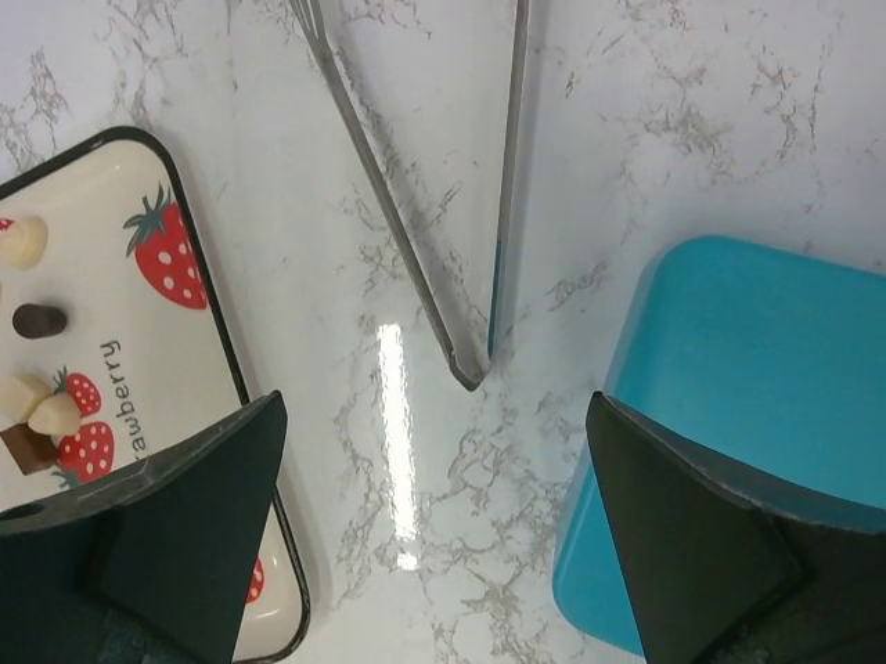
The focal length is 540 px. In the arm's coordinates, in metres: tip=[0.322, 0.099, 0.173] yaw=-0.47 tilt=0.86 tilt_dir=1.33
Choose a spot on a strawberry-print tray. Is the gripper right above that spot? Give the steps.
Strawberry-print tray: pixel (143, 356)
Where the gripper would land: (510, 361)
Offset right in the image ~ -0.246 m
Offset up in the image ~ 0.001 m
Image right, in the arm's axes = (cos(yaw), sin(yaw)) = (cos(-0.47), sin(-0.47)) = (0.892, -0.453)
Image up, in the arm's axes = (-sin(yaw), cos(yaw)) = (0.453, 0.892)
Move = offset right * image right + offset up * image up = -0.246 * (0.892, -0.453) + 0.001 * (0.453, 0.892) = (-0.219, 0.112) m
New position = tip + move = (0.322, 0.099) + (-0.219, 0.112) = (0.103, 0.211) m
Length of the move = sqrt((-0.219)**2 + 0.112**2) = 0.246 m
Lined up (within 0.02 m)? 0.246 >= 0.02, so no
